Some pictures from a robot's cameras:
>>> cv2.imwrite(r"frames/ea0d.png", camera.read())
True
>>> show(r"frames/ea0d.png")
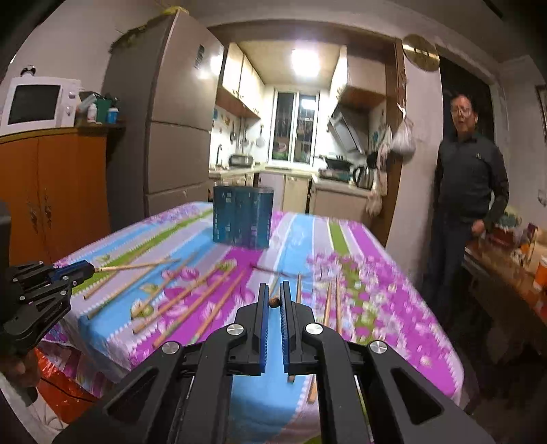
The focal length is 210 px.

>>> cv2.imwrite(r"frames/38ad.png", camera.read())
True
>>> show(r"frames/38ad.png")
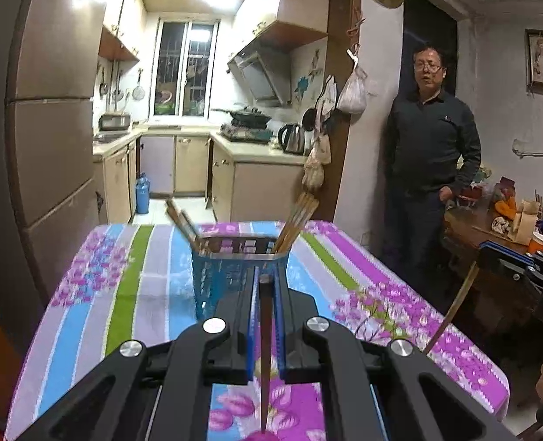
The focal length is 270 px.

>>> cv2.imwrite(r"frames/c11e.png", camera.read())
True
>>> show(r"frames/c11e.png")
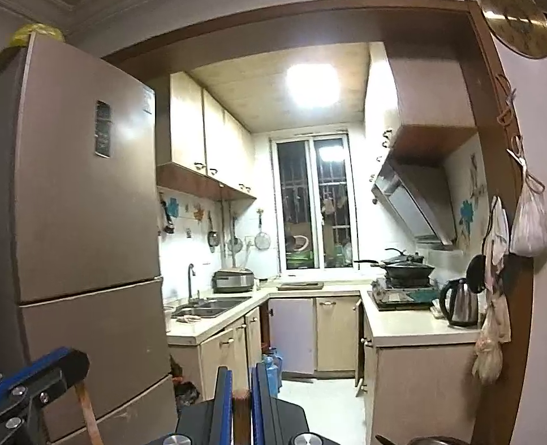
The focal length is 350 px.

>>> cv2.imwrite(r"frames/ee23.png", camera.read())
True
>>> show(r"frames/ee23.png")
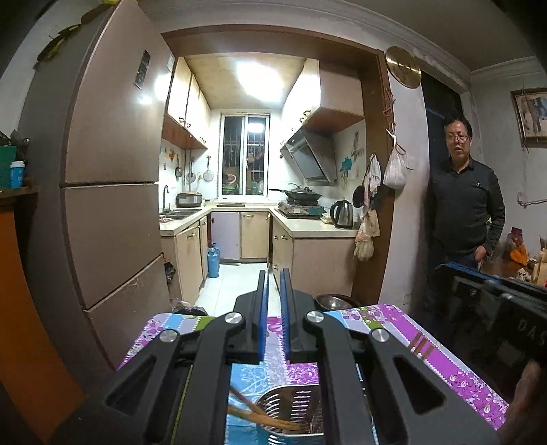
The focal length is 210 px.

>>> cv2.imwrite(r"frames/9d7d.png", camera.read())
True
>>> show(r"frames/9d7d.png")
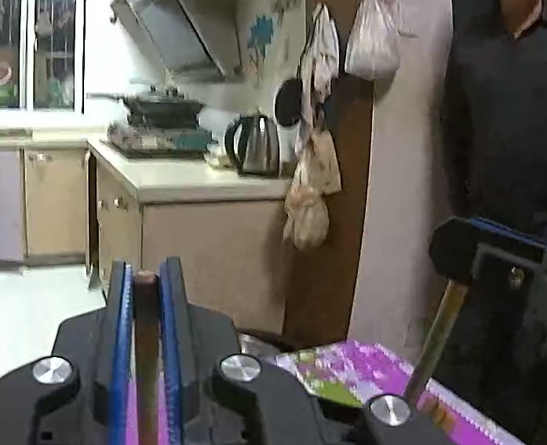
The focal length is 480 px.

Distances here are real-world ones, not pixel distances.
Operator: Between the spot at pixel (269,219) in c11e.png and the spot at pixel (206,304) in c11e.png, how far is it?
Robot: A string stretched from the spot at pixel (206,304) in c11e.png to the spot at pixel (269,219) in c11e.png would measure 129 cm.
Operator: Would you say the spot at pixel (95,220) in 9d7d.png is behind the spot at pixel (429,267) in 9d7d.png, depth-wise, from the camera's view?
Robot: yes
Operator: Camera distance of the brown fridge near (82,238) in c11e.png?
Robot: The distance between the lens and the brown fridge near (82,238) in c11e.png is 81 cm.
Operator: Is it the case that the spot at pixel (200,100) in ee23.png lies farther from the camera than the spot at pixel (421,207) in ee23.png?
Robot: yes
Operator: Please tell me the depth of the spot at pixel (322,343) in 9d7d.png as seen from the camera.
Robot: The depth of the spot at pixel (322,343) in 9d7d.png is 155 cm.
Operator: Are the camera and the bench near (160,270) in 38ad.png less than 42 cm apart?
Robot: no
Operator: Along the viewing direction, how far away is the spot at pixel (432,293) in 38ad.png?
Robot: From where the picture was taken, the spot at pixel (432,293) in 38ad.png is about 135 cm away.
